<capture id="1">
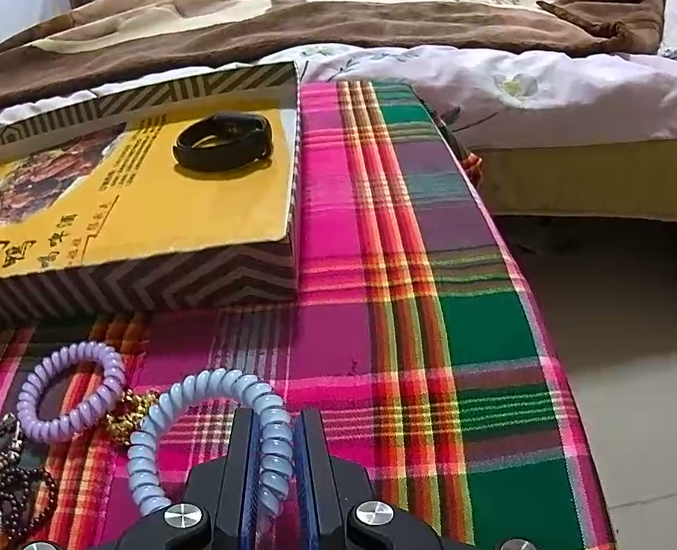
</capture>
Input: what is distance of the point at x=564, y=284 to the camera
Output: 88.9 cm
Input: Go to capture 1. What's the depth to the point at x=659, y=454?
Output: 60.9 cm
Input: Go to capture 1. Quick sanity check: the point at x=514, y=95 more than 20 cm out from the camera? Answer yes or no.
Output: Yes
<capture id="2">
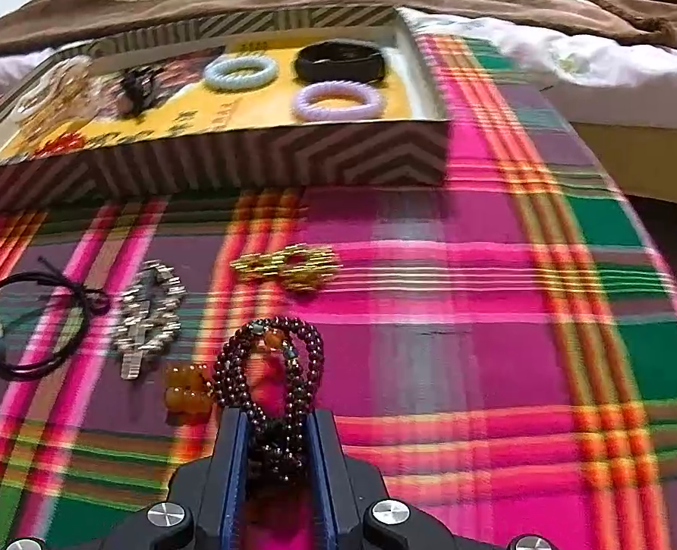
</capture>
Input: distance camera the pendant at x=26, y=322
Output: 16.7 cm
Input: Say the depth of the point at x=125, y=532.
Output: 6.5 cm
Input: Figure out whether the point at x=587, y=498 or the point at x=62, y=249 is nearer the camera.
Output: The point at x=587, y=498
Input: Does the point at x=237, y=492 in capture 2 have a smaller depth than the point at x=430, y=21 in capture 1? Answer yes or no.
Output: Yes
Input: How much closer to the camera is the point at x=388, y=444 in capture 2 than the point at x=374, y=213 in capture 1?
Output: 11.5 cm
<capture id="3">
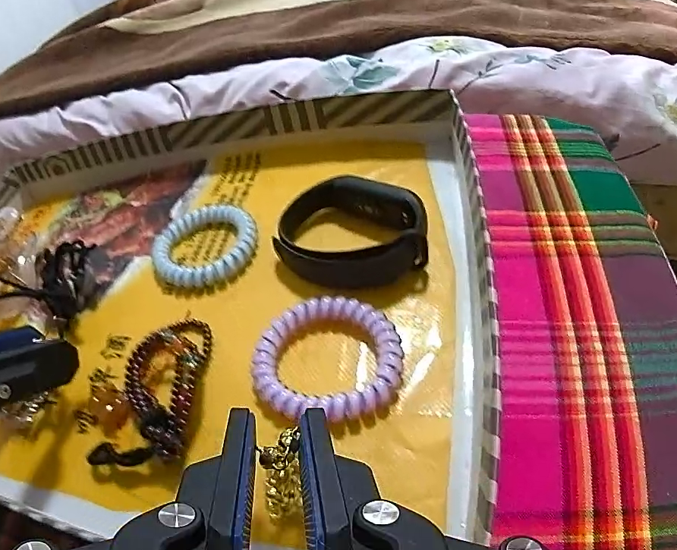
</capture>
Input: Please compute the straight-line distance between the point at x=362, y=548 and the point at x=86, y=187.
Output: 32.0 cm
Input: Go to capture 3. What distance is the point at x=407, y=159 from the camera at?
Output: 24.7 cm
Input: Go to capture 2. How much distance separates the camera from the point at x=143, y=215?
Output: 21.3 cm
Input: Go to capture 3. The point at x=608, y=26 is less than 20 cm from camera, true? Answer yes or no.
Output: No
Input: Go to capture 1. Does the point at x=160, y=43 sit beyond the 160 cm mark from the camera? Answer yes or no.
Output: No
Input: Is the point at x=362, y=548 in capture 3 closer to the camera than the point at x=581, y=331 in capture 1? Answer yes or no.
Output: Yes
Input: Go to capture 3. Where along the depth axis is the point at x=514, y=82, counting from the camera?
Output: 42.4 cm
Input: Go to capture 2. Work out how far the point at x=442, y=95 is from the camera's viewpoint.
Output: 21.4 cm
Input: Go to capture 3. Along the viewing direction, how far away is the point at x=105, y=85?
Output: 59.8 cm
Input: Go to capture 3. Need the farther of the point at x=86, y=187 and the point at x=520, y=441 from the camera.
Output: The point at x=86, y=187
